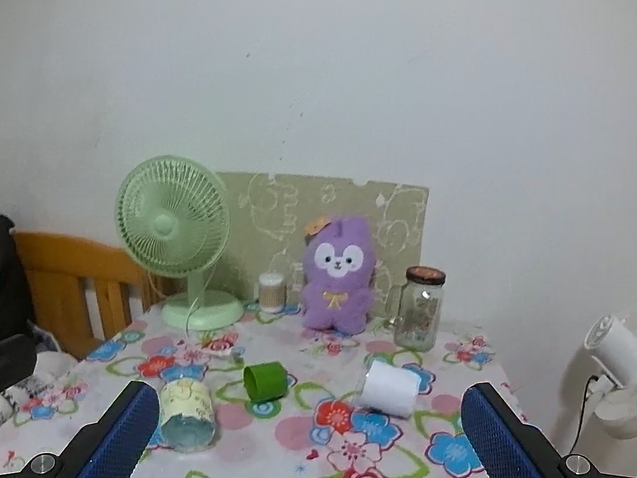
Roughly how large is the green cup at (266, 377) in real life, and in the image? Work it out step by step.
True size ≈ 5.5 cm
Endpoints: (264, 362), (271, 402)
Size in the image = sqrt((271 - 264)^2 + (402 - 362)^2) = 41 px
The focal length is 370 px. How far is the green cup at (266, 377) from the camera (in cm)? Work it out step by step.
Depth = focal length * true size / size in the image = 370 * 5.5 / 41 = 49.6 cm
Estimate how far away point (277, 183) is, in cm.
73.6
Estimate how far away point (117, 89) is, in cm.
71.3
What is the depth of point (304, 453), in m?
0.39
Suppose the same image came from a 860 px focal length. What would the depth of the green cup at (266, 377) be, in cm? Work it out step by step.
Depth = focal length * true size / size in the image = 860 * 5.5 / 41 = 115.4 cm
